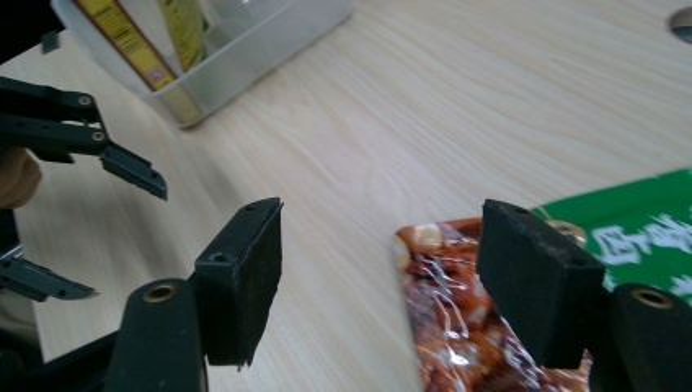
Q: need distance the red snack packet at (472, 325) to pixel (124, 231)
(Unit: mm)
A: about 259 millimetres
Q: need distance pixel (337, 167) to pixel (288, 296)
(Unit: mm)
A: about 100 millimetres
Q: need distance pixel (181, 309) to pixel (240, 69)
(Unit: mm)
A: about 285 millimetres
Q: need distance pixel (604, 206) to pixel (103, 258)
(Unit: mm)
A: about 343 millimetres
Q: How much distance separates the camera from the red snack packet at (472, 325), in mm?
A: about 183 millimetres
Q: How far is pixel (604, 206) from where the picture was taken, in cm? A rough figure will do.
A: about 21 centimetres
